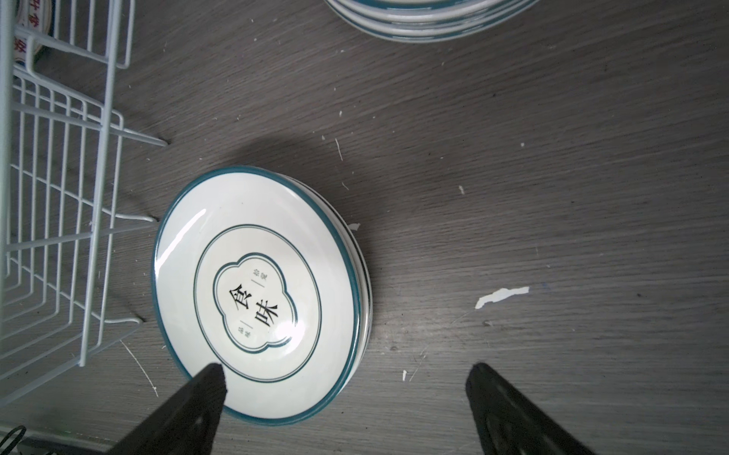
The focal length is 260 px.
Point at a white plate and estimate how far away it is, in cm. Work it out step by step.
Location: (256, 286)
Edges: (165, 215), (351, 372)
Size in pixels = sqrt((351 - 165)**2 + (372 - 215)**2) = 243 px
Physical size ~ 17.5 cm
Distance = focal length * physical size / size in pixels = 260 * 17.5 / 243 = 18.7 cm
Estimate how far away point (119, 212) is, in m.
0.278
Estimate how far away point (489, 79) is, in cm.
16.0
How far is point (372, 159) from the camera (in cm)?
18.7
